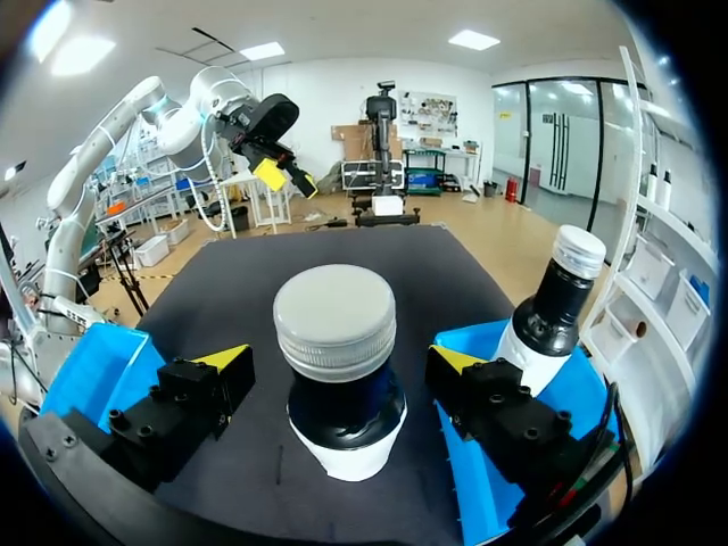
Question: Let me know the depth of the walls near (x=330, y=97).
[a] 3.3 metres
[b] 4.8 metres
Answer: a

Question: I'm wondering how far the walls near (x=330, y=97) is from the surface at (x=309, y=79).
[a] 0.3 metres
[b] 0.5 metres
[c] 0.1 metres
[d] 1.0 metres
Answer: b

Question: Is the surface at (x=383, y=304) out past 0.1 metres from the camera?
[a] Yes
[b] No
Answer: b

Question: Can you tell how far the surface at (x=338, y=108) is from the camera?
[a] 5.4 metres
[b] 13.5 metres
[c] 3.4 metres
[d] 8.6 metres
Answer: c

Question: Is it the surface at (x=234, y=79) or the surface at (x=309, y=79) that's farther from the camera?
[a] the surface at (x=309, y=79)
[b] the surface at (x=234, y=79)
Answer: a

